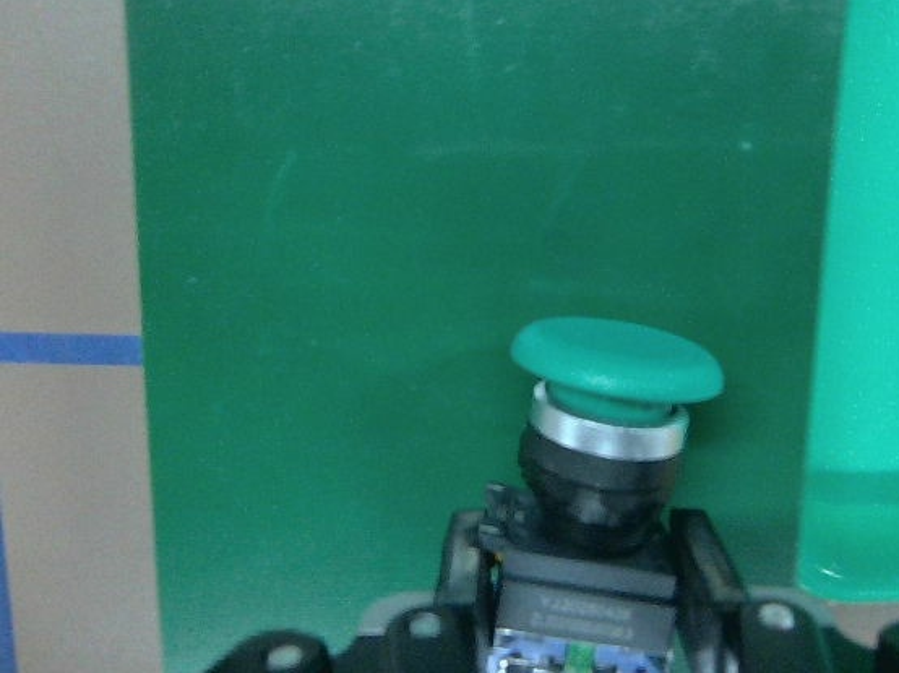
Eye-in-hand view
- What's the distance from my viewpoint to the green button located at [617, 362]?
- About 141 millimeters from the camera.
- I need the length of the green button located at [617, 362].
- 41 millimeters.
